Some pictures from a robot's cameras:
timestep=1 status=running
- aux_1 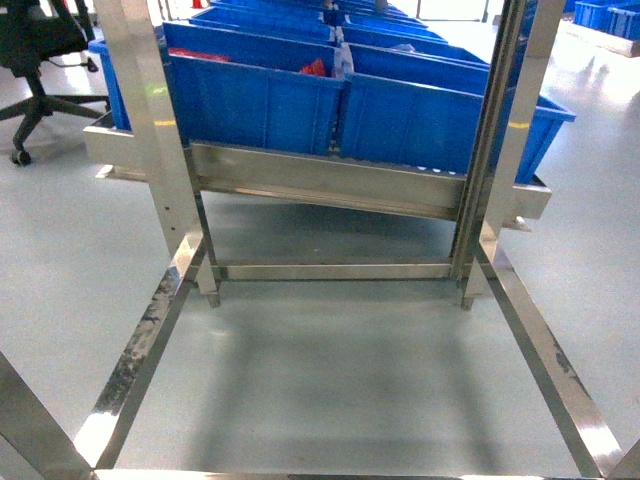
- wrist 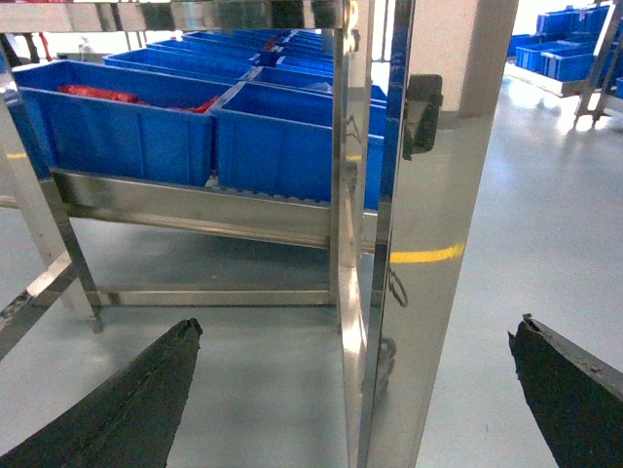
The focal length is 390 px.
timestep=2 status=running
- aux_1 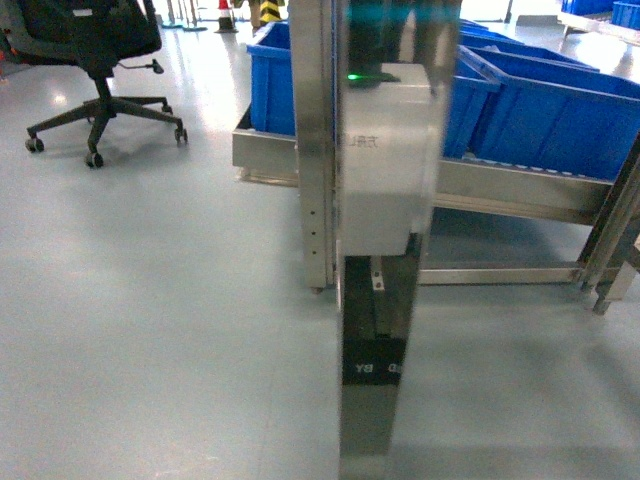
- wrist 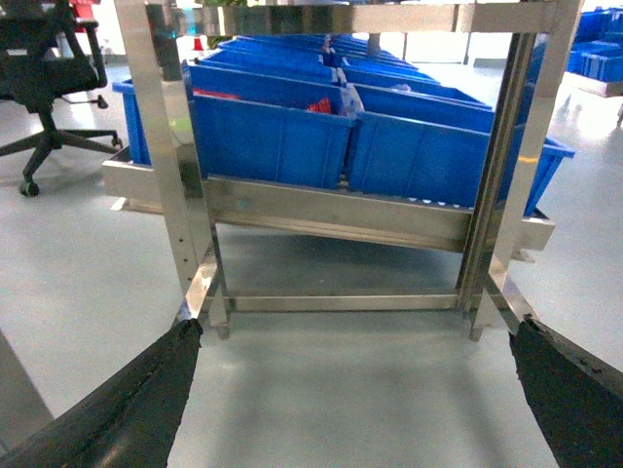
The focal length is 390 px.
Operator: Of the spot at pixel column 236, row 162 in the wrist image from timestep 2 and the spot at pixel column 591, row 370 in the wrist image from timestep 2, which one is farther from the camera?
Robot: the spot at pixel column 236, row 162 in the wrist image from timestep 2
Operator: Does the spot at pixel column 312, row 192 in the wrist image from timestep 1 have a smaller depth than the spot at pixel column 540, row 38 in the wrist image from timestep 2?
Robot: nope
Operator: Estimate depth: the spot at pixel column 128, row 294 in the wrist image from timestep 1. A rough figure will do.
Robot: 94 centimetres
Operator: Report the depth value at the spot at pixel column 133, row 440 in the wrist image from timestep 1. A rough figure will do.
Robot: 8 centimetres
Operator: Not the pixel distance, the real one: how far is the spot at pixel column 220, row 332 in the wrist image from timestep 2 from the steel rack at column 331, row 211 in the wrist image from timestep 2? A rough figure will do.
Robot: 37 centimetres
